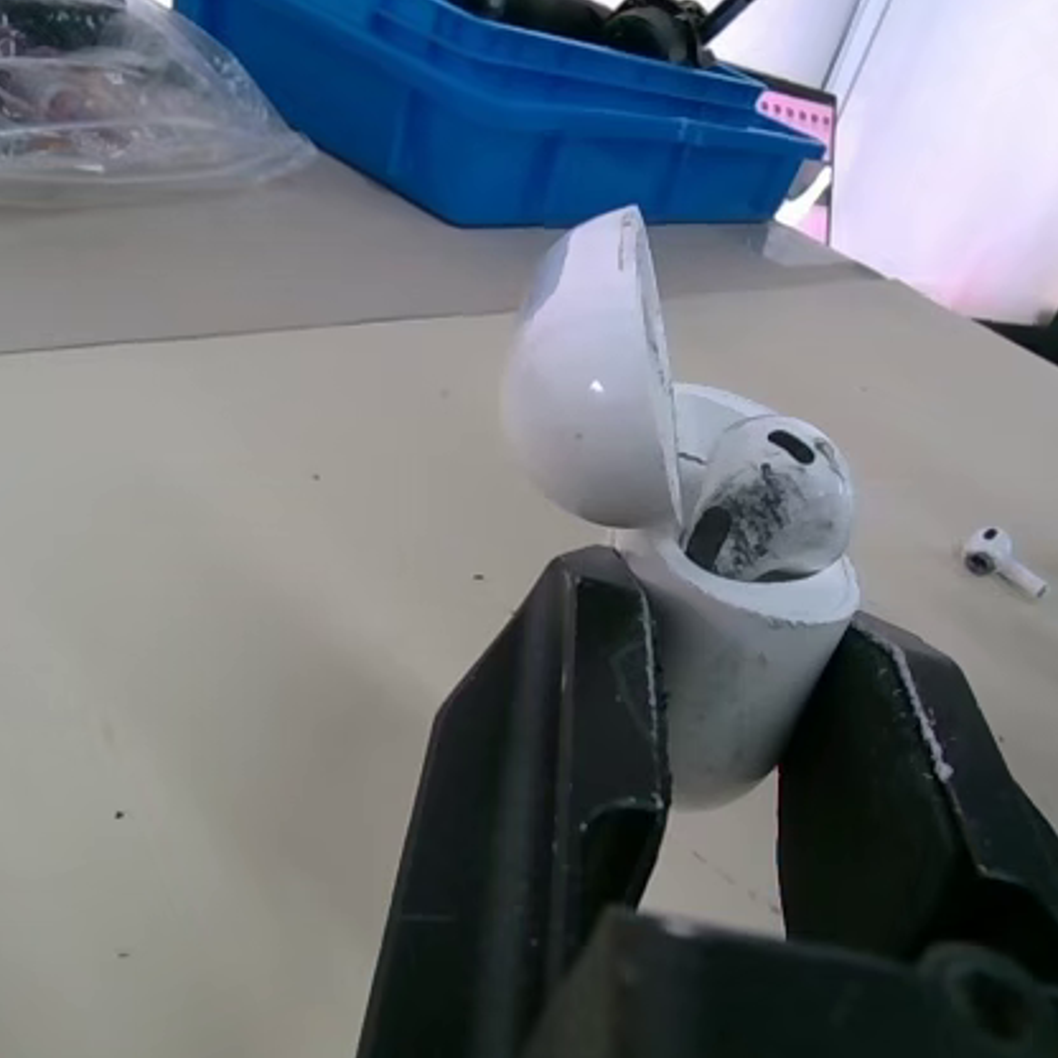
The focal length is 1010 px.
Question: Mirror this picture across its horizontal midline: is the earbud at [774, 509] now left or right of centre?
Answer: right

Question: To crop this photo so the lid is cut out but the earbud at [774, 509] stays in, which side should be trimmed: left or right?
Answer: left

